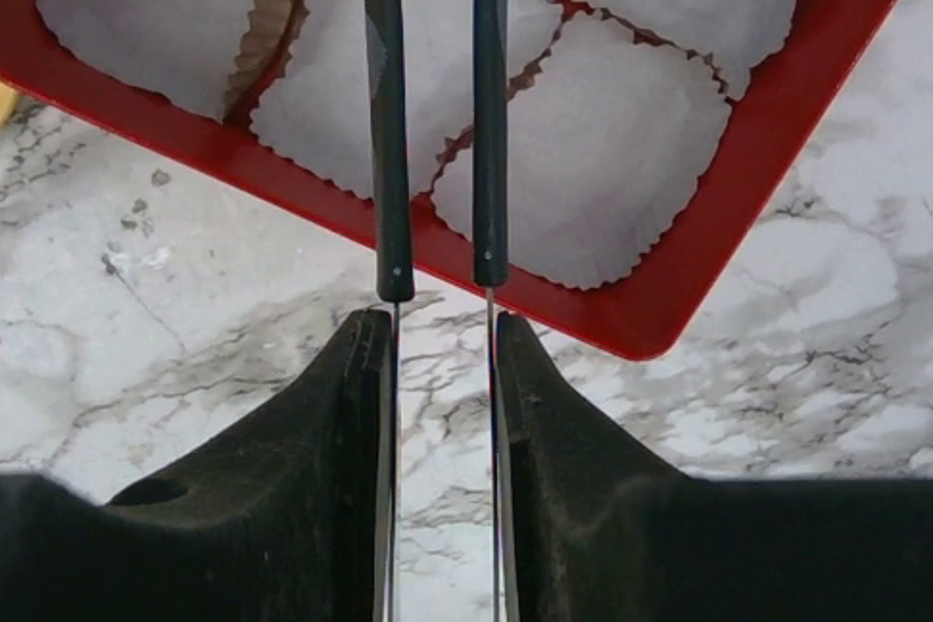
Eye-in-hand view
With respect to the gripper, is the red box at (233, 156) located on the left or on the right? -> left
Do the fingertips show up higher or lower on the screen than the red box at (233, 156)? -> lower
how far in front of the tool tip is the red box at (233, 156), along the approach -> roughly 74 mm
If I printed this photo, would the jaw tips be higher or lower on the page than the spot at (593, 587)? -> higher
